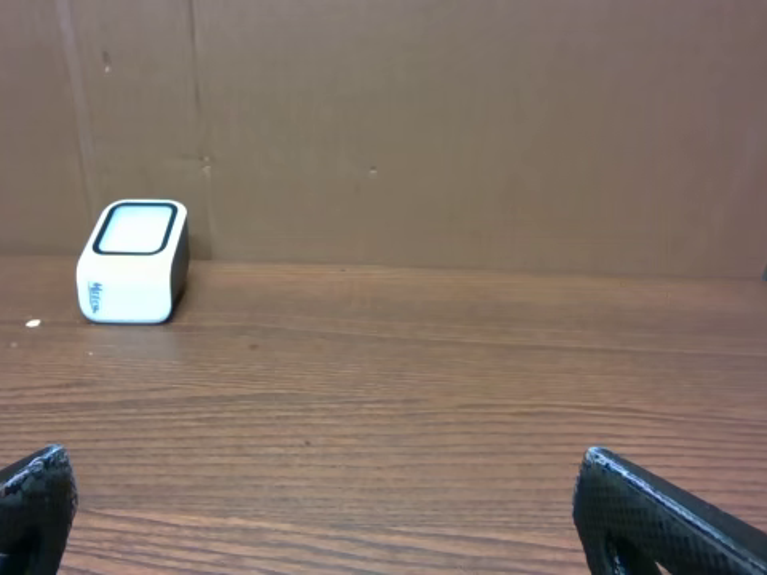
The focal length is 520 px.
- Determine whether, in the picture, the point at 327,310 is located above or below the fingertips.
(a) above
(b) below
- a
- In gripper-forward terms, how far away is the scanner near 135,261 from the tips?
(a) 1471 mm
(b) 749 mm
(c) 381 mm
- c
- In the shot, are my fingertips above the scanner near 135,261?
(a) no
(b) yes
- a
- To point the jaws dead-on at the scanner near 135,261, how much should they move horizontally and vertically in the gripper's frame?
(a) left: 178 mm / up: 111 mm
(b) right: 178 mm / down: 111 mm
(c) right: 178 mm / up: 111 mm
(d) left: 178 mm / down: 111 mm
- d
